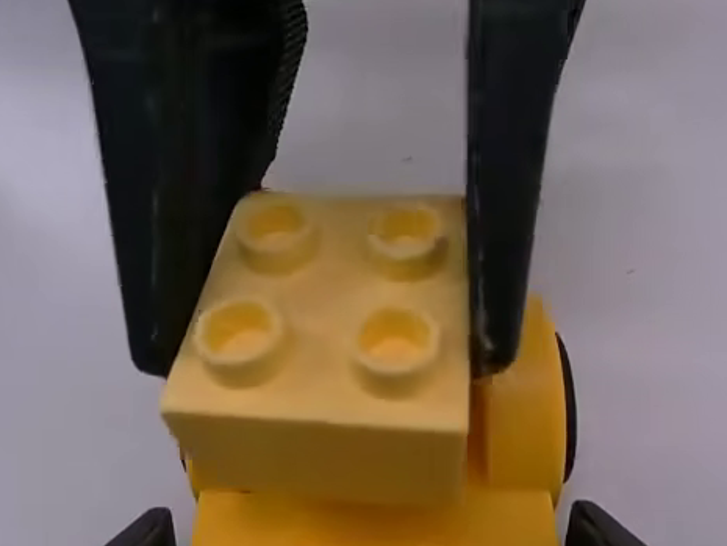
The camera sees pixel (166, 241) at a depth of 67 millimeters.
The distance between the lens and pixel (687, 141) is 178 millimeters.
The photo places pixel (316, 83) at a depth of 213 millimeters.
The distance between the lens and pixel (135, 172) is 65 millimeters.
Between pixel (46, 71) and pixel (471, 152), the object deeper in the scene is pixel (46, 71).
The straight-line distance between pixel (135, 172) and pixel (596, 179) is 138 millimeters.
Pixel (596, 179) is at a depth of 171 millimeters.
